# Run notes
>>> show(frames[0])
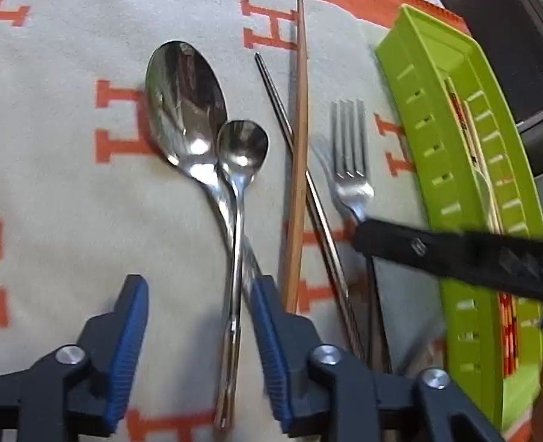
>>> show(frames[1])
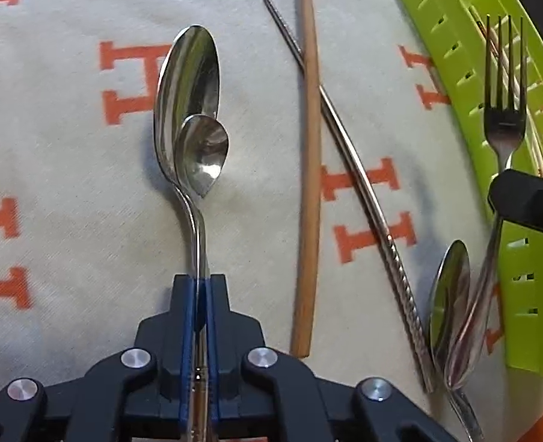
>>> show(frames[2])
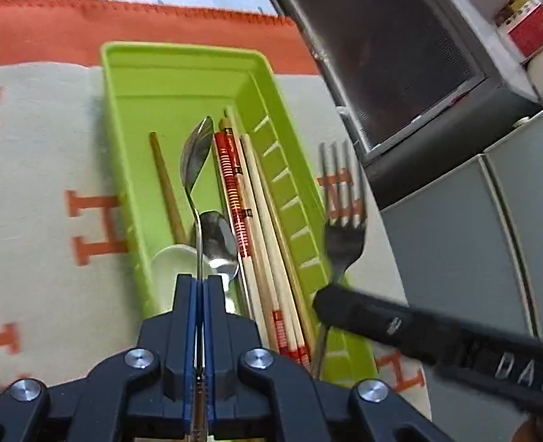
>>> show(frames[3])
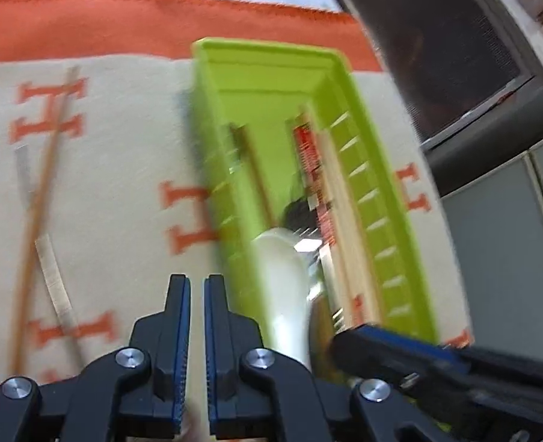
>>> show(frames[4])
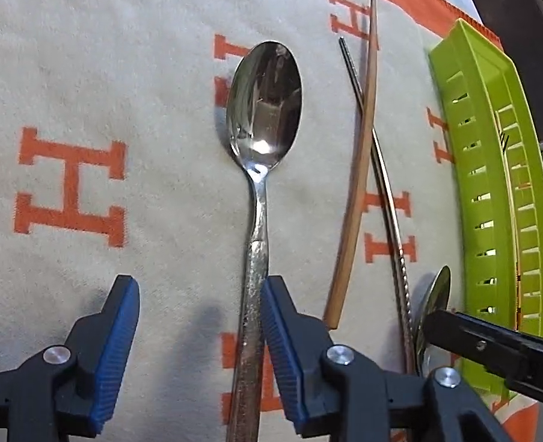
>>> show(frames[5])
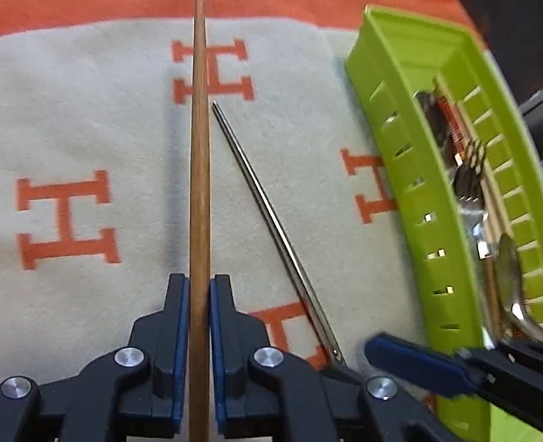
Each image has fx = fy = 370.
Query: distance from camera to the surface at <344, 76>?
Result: about 22.1 centimetres
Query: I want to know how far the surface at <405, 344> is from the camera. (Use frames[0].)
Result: about 19.3 centimetres
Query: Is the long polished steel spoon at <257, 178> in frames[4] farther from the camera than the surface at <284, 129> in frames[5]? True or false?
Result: false
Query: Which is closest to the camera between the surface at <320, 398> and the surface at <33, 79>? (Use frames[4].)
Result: the surface at <320, 398>
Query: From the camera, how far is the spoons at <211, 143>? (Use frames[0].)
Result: about 15.6 centimetres
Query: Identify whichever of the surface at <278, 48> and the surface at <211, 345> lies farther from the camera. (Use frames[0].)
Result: the surface at <278, 48>
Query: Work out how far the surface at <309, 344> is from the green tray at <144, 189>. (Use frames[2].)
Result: about 13.8 centimetres
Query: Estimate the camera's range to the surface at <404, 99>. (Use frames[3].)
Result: about 67.6 centimetres
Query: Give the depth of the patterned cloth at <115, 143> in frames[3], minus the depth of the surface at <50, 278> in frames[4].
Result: 8.0 centimetres
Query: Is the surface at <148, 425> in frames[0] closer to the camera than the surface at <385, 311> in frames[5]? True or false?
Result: true
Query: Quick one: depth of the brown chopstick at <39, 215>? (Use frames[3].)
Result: about 16.7 centimetres
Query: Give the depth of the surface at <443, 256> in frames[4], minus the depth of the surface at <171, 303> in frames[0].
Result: 9.1 centimetres
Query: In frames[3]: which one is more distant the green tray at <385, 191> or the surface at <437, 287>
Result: the surface at <437, 287>
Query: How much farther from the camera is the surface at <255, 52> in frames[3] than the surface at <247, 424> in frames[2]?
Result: 15.1 centimetres
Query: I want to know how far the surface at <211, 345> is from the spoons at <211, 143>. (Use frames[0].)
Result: about 8.5 centimetres
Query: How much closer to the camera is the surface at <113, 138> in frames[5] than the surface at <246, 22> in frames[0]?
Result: 4.0 centimetres
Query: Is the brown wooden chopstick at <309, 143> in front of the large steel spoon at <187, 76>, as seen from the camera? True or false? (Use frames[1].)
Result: false
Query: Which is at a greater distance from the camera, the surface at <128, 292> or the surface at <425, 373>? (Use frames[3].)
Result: the surface at <128, 292>
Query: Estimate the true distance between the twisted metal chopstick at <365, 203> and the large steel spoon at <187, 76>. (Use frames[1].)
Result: about 9.4 centimetres
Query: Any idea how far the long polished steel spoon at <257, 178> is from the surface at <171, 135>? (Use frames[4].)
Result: about 4.3 centimetres
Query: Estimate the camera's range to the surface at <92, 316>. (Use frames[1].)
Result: about 11.7 centimetres
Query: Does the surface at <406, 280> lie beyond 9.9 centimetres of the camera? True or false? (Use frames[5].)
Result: true
